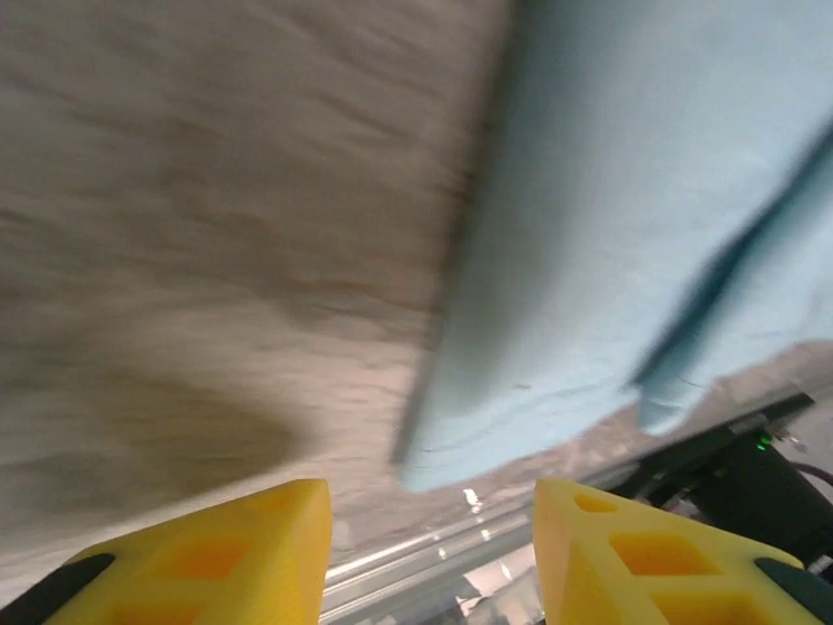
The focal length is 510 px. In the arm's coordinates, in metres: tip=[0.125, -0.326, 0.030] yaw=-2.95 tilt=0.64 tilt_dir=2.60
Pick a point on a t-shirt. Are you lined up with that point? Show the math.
T-shirt: at (625, 222)
Spot straight below the gripper: (384, 423)
Offset right in the image ≈ 0.044 m
Offset up in the image ≈ 0.039 m
Image right, in the arm's axes = (cos(yaw), sin(yaw)) = (cos(-2.95), sin(-2.95)) = (-0.982, -0.190)
Image up, in the arm's axes = (-sin(yaw), cos(yaw)) = (0.190, -0.982)
Move = offset right × image right + offset up × image up = 0.044 × (-0.982, -0.190) + 0.039 × (0.190, -0.982) = (-0.036, -0.047) m
New position = tip + move = (0.125, -0.326) + (-0.036, -0.047) = (0.089, -0.373) m
Distance to move = √((-0.036)² + (-0.047)²) = 0.059 m
Lined up (within 0.02 m)? 0.059 ≥ 0.02, so no
